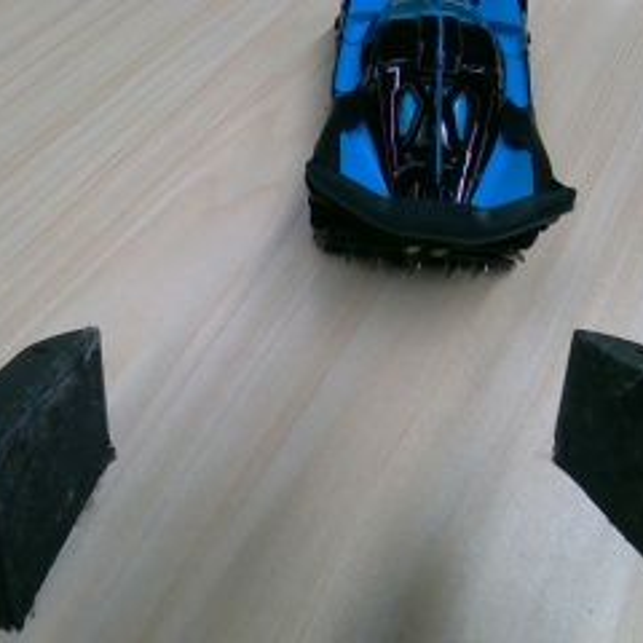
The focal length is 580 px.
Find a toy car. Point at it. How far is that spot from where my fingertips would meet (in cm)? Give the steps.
Where the fingertips would meet: pixel (331, 360), depth ~ 11.4 cm
Toy car: pixel (438, 191), depth ~ 15.3 cm
Forward = object depth - fingertip depth = 15.3 - 11.4 = 3.9 cm
Right of the fingertips ~ 3.2 cm
Down from the fingertips ~ -4.2 cm
Total distance = sqrt(forward**2 + right**2 + down**2) = sqrt(3.9**2 + 3.2**2 + (-4.2)**2) = 6.6 cm
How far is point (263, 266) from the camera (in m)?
0.18
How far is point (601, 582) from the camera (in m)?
0.13
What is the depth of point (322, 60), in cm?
22.9
